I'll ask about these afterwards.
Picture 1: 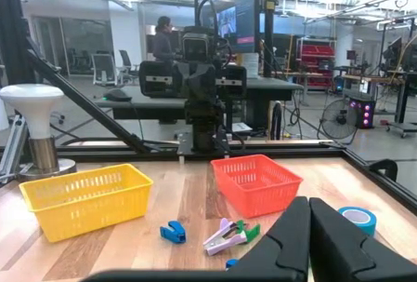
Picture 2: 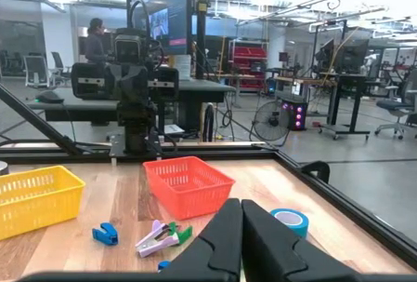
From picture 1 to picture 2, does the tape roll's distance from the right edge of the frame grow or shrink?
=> grow
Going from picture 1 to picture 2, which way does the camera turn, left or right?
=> right
